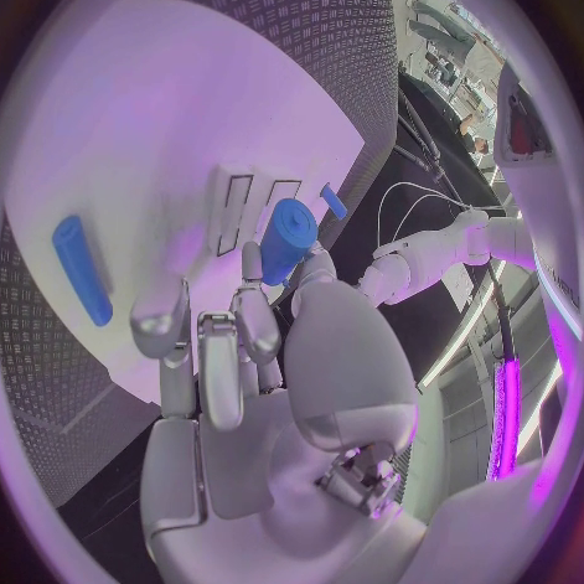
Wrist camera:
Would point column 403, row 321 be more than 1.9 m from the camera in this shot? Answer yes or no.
No.
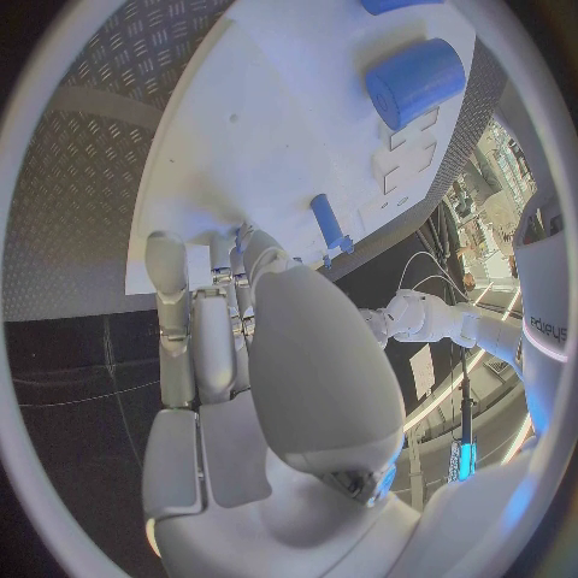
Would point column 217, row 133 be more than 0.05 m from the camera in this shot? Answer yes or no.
Yes.
